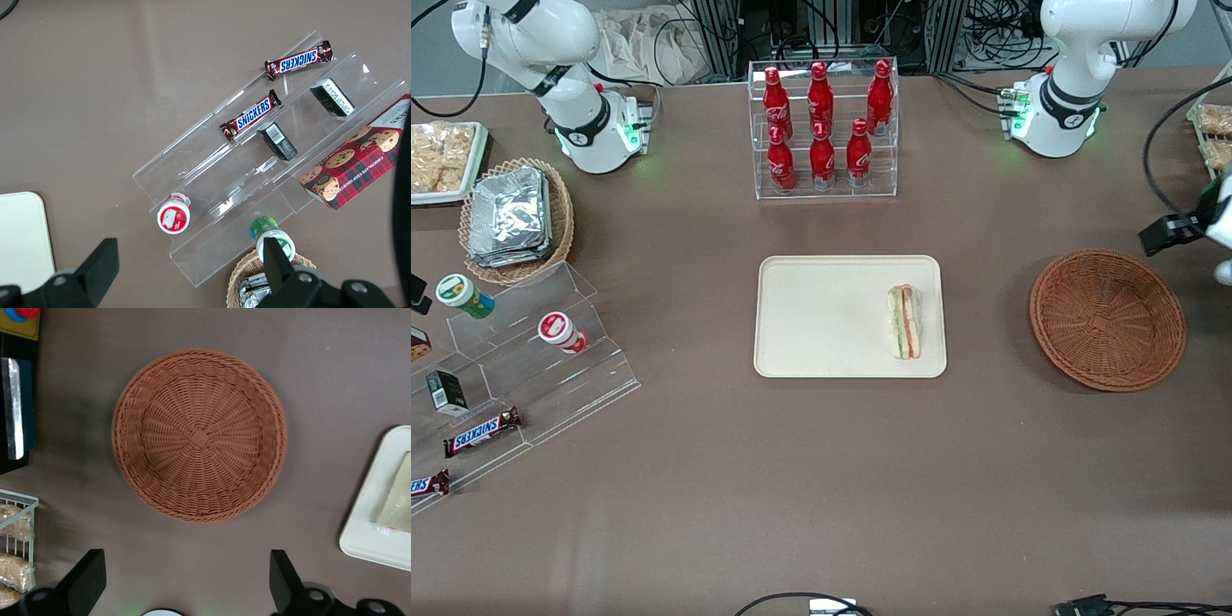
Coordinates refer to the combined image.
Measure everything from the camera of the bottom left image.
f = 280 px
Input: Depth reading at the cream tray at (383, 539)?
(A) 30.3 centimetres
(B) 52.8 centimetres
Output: B
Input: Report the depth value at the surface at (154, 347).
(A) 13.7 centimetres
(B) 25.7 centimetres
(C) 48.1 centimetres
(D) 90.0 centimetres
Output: C
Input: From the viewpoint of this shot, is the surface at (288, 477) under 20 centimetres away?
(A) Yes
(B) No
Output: B
